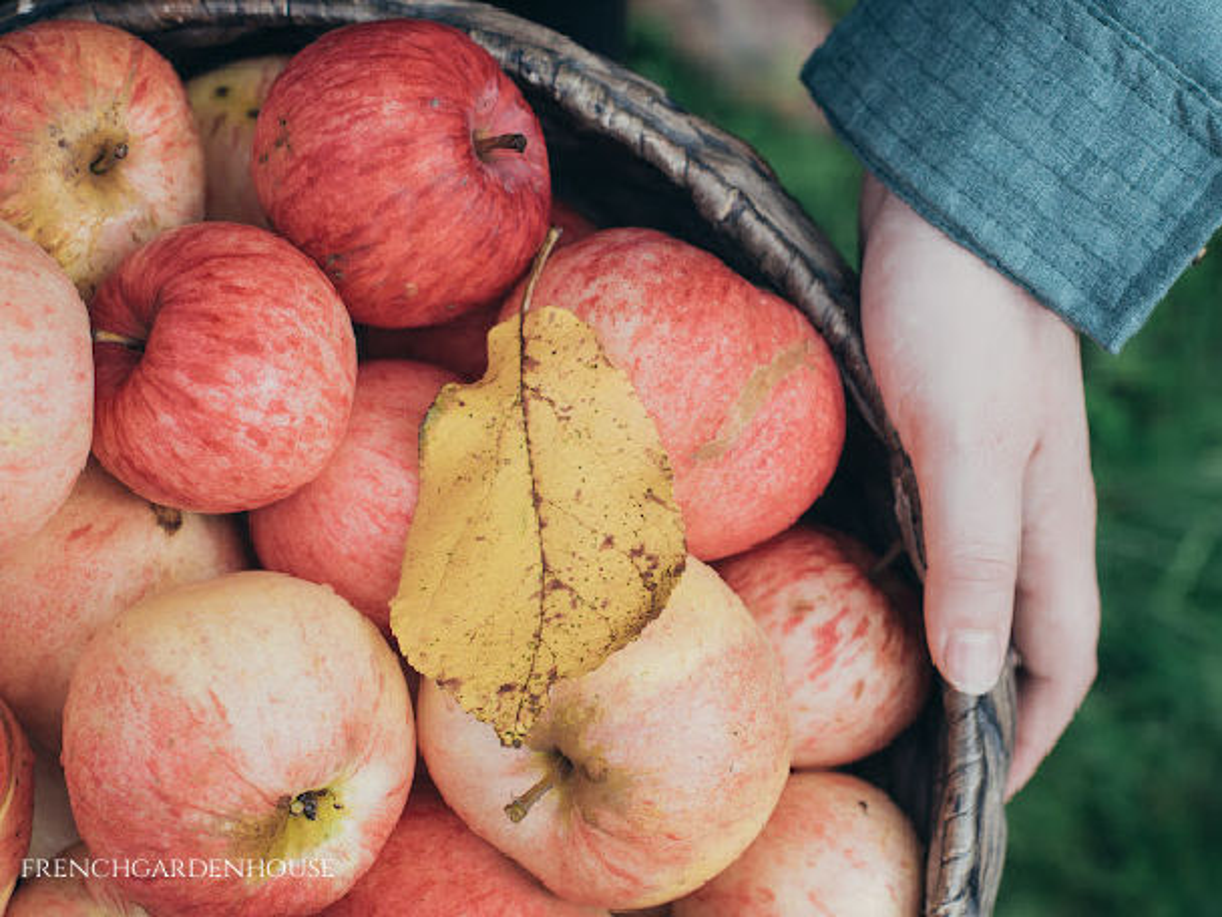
How wide must the gripper open to fit around the dried yellow leaf at (533, 521) (mm)? Roughly is fine. Write numbers in words.
fifty-two millimetres
